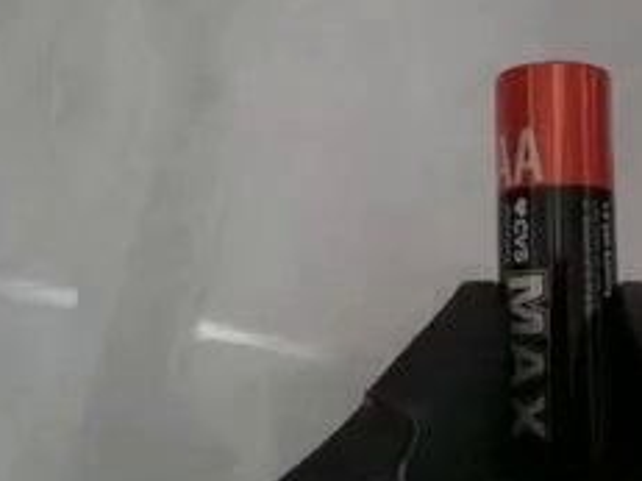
depth reading for the black-and-red battery @ (557,276):
9.2 centimetres
distance between the surface at (284,293) and the black-and-red battery @ (557,276):
9.0 centimetres
the surface at (218,132) camera range:
18.3 centimetres
distance from the surface at (37,298) to the surface at (154,120):
4.0 centimetres
point-to-point distance the surface at (218,132)–the surface at (254,471):
6.5 centimetres
depth at the surface at (154,120):
18.4 centimetres
point-to-point distance the surface at (151,226)–the surface at (323,385):
4.5 centimetres
